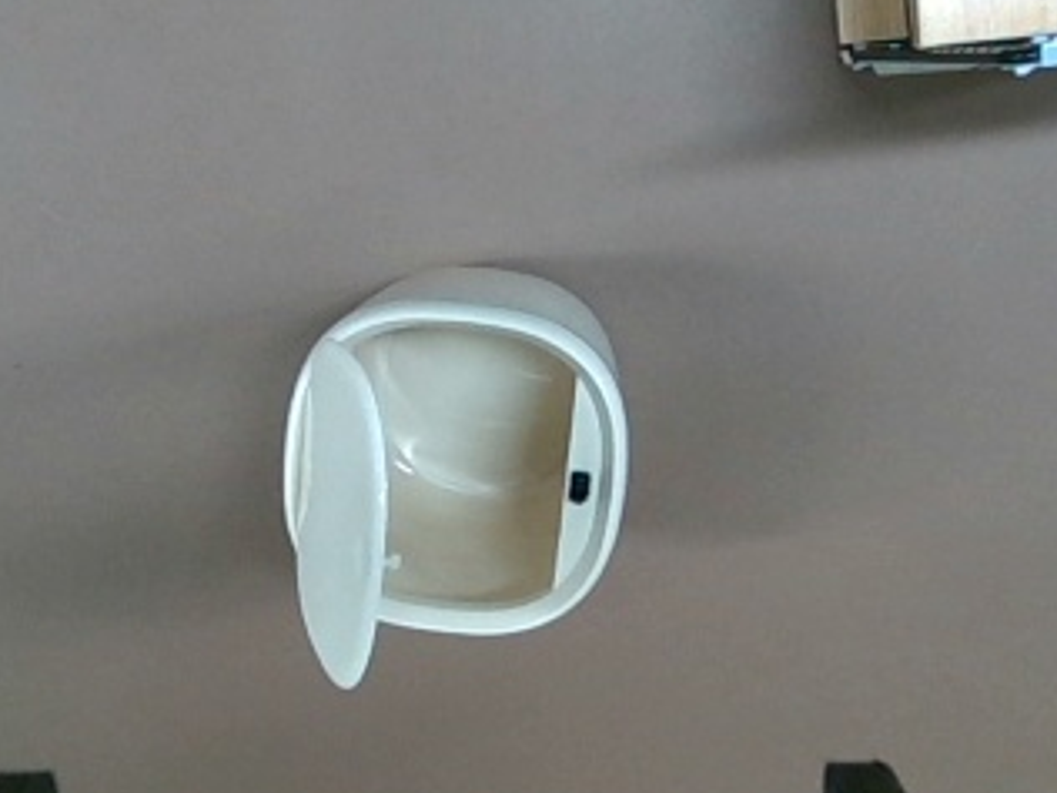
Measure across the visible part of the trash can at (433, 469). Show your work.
True size ≈ 13.8 cm
Opposite edges: (287, 499), (628, 431)
Size in pixels = √((628 − 287)² + (499 − 431)²) = 348 px
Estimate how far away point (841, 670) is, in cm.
64.9
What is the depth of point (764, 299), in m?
0.612
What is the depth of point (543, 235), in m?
0.612
